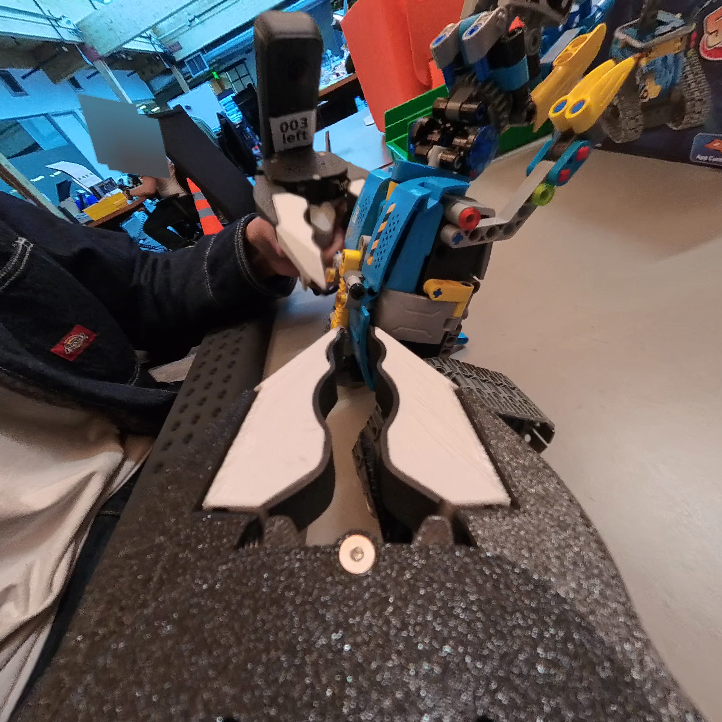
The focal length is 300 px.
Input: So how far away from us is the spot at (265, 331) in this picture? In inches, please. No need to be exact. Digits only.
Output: 15
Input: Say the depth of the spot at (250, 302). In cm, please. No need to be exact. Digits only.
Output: 40
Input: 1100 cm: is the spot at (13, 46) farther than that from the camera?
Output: No
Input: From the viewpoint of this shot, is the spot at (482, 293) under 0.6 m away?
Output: Yes
